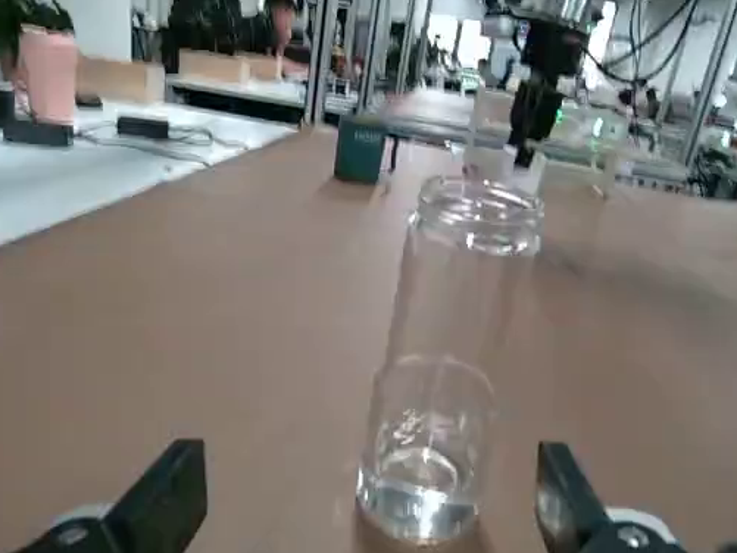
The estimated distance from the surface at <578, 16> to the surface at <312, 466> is 494 mm.
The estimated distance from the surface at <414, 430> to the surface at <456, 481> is 28 mm.
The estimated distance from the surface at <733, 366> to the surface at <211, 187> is 639 mm.
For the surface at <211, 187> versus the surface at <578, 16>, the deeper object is the surface at <211, 187>.
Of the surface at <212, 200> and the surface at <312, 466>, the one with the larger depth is the surface at <212, 200>.
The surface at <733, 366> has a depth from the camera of 474 mm.
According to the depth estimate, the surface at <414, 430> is 229 mm from the camera.
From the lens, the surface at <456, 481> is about 231 mm away.
